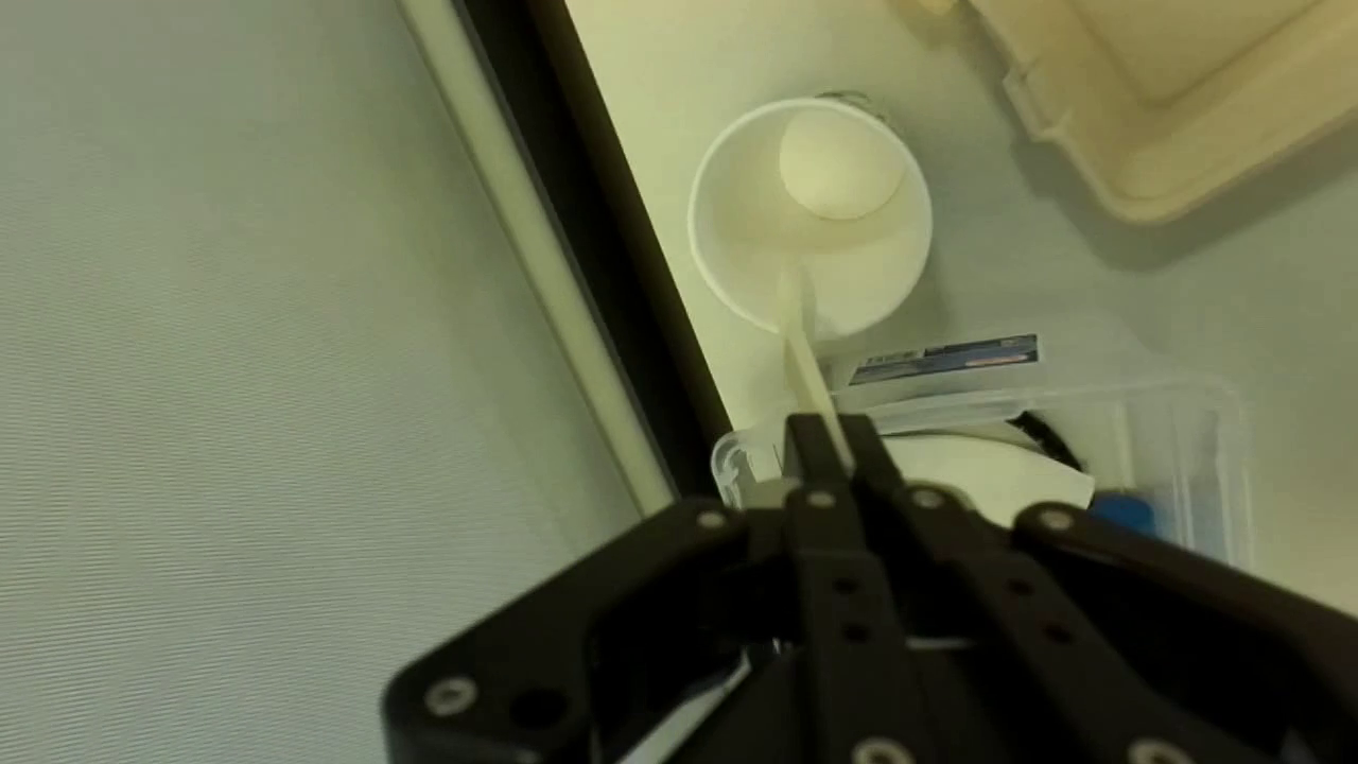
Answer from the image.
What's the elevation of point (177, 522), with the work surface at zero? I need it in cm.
Approximately 24.0 centimetres.
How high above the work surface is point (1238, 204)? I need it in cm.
Approximately 0.0 centimetres.
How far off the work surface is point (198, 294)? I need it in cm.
Approximately 18.9 centimetres.
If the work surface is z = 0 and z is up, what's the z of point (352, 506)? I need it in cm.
Approximately 18.2 centimetres.
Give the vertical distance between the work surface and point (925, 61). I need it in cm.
Approximately 0.0 centimetres.
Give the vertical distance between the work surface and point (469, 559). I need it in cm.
Approximately 14.7 centimetres.
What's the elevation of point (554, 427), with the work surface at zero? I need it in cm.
Approximately 4.9 centimetres.
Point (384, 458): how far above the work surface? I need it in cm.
Approximately 15.8 centimetres.
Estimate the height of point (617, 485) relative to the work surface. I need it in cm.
Approximately 1.9 centimetres.
